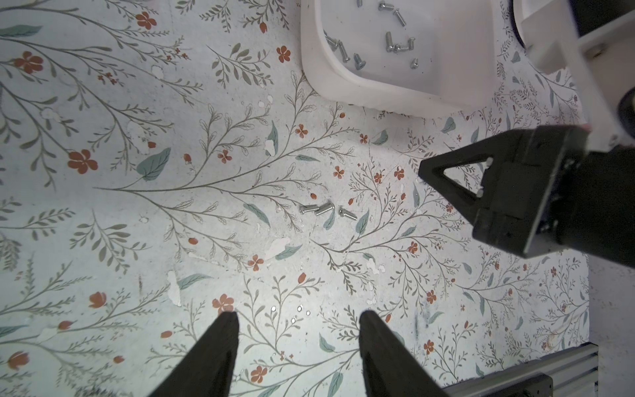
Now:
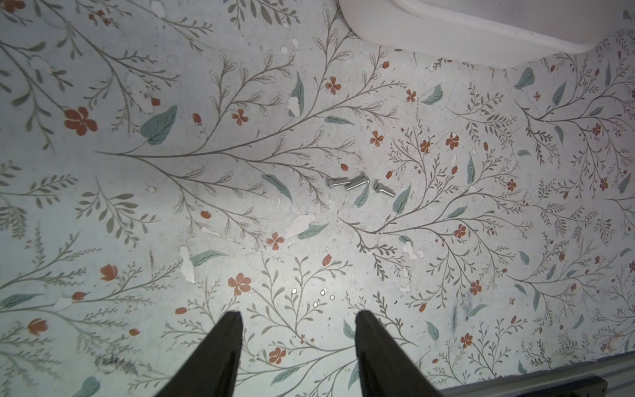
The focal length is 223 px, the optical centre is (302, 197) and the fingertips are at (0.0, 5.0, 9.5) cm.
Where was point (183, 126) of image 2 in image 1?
[175, 164]
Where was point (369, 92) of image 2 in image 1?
[330, 136]
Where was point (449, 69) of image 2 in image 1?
[391, 118]
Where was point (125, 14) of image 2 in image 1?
[129, 76]
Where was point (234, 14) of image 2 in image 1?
[221, 77]
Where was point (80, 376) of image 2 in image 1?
out of view
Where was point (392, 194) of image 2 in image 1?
[354, 218]
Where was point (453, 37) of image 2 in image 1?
[388, 99]
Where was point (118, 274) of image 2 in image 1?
[106, 301]
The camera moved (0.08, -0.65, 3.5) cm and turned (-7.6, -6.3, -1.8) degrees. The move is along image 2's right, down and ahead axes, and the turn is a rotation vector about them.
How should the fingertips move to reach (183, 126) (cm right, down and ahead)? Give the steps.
Same point in image 1: (175, 164)
Lens distortion: small
With the camera's turn undone = (175, 164) rotated by (7.6, 6.3, 1.8) degrees = (204, 132)
Shift in x = 204 − 183 = 21 px
Pixels from centre = 204 − 302 = -98 px
Depth = (focal length × move right − pixels from centre × move ahead) ÷ shift = (223 × 0.08 − (-98) × 3.5) ÷ 21 = (17.84 − (-343)) ÷ 21 = 360.84 ÷ 21 = 17.2 cm
Right of the camera ≈ -9.2 cm
Down from the camera ≈ -5.1 cm
From the fingertips = (right, down, depth) − fingertips = (-9.2, -5.1, 17.2) − (0.0, 5.0, 9.5) = (-9.2, -10.1, 7.7) cm
Between the fingers? no
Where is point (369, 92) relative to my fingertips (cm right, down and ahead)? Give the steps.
Same point in image 1: (330, 136)
Lens distortion: small, but non-square pixels can throw off triangulation
Depth by eye ≈ 20.5 cm
Right of the camera ≈ 6.1 cm
Down from the camera ≈ -9.0 cm
From the fingertips = (right, down, depth) − fingertips = (6.1, -9.0, 20.5) − (0.0, 5.0, 9.5) = (6.1, -14.0, 11.0) cm
Between the fingers? no
